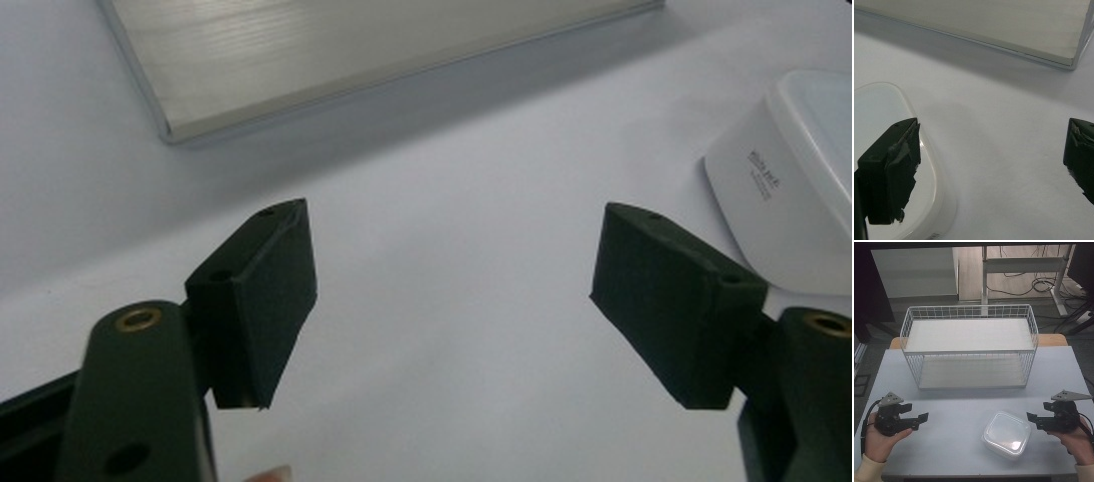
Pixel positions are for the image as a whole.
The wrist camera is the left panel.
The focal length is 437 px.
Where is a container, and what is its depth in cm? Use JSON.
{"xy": [790, 182], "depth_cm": 20.6}
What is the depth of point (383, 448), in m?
0.161
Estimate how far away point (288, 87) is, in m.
0.224
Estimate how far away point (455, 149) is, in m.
0.243
